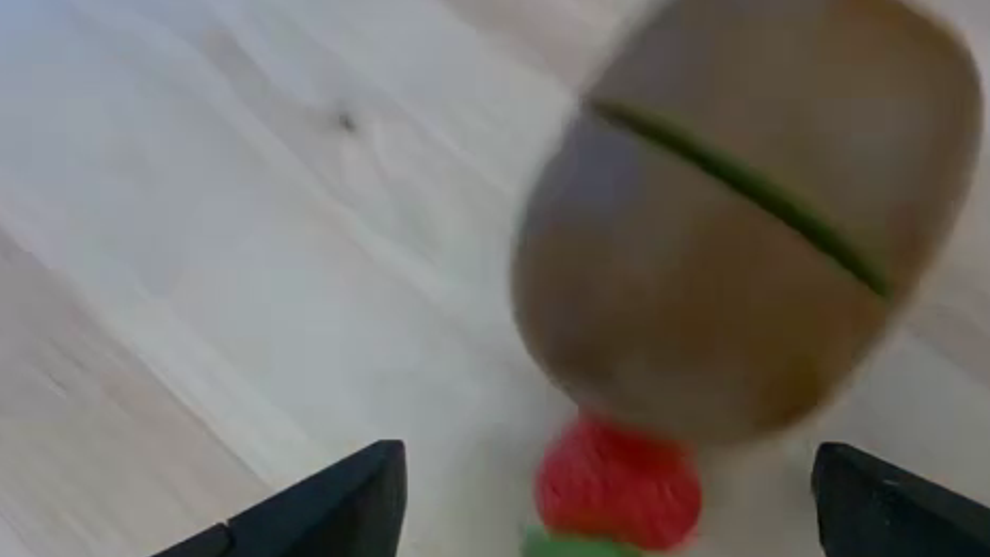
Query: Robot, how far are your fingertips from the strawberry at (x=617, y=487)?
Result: 0.1 inches
